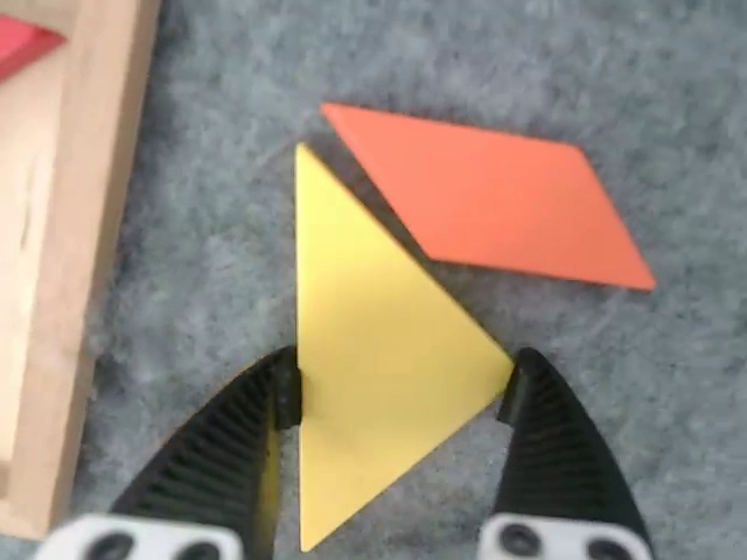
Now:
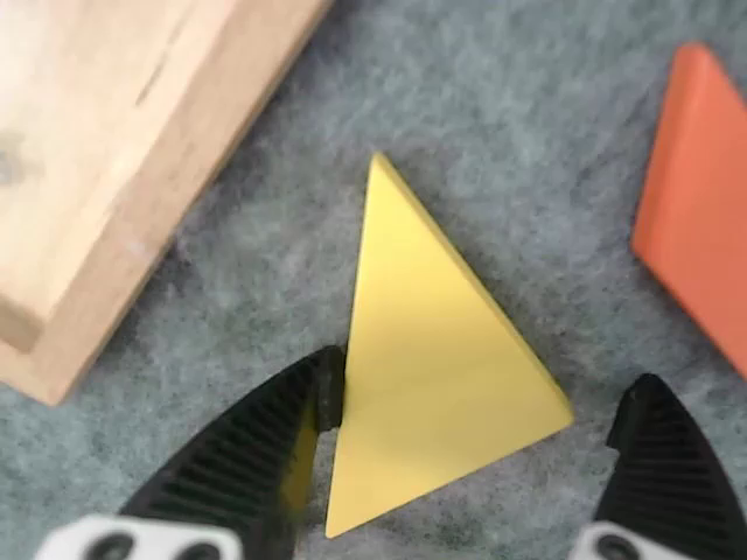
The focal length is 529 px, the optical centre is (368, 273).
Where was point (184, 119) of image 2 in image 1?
[52, 241]
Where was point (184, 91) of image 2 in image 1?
[44, 218]
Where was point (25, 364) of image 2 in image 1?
[5, 508]
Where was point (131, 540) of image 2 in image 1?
on the gripper
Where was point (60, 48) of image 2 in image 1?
out of view
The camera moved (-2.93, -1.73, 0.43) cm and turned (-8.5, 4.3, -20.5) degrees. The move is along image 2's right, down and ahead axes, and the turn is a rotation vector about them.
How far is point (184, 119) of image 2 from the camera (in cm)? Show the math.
Match in image 1: (52, 241)
Lens distortion: small
Corrected for the turn = (52, 241) rotated by (8.5, -4.3, 20.5) degrees = (32, 32)
Shift in x = 32 − 184 = -152 px
Pixels from centre = 32 − 368 = -336 px
Depth = (focal length × move right − pixels from centre × move ahead) ÷ shift = (529 × (-2.93) − (-336) × 0.43) ÷ (-152) = (-1549.97 − (-144.48)) ÷ (-152) = -1405.49 ÷ (-152) = 9.2 cm
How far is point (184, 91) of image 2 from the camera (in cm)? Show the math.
Match in image 1: (44, 218)
Lens distortion: small
Corrected for the turn = (44, 218) rotated by (8.5, -4.3, 20.5) degrees = (30, 4)
Shift in x = 30 − 184 = -154 px
Pixels from centre = 30 − 368 = -338 px
Depth = (focal length × move right − pixels from centre × move ahead) ÷ shift = (529 × (-2.93) − (-338) × 0.43) ÷ (-154) = (-1549.97 − (-145.34)) ÷ (-154) = -1404.63 ÷ (-154) = 9.1 cm
